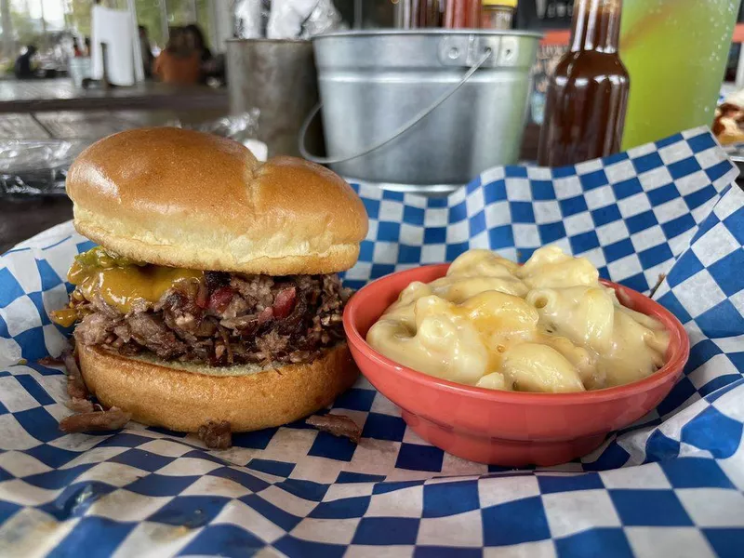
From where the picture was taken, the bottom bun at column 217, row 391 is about 29.7 centimetres away.
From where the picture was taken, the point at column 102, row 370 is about 30.3 centimetres away.
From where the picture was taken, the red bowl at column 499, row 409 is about 25.9 centimetres away.
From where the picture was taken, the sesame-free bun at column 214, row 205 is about 29.0 centimetres away.
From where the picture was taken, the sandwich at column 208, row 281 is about 30.5 centimetres away.
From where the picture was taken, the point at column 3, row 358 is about 32.1 centimetres away.
